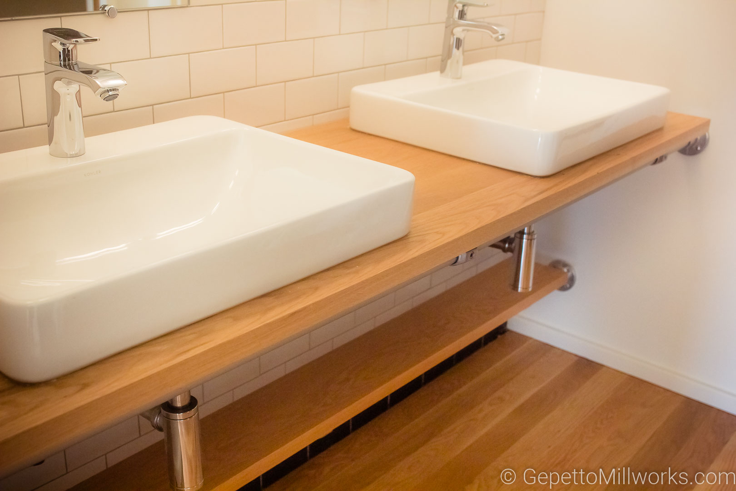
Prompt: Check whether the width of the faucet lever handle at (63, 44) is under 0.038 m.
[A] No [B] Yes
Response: A

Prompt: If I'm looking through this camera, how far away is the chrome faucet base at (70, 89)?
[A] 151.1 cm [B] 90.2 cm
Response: A

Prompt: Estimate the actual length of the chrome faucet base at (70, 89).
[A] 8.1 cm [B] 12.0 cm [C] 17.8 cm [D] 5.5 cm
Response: C

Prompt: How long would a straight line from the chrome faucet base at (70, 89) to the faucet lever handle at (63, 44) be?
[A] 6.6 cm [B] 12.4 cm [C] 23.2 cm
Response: A

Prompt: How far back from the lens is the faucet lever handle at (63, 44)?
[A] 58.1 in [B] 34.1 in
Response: A

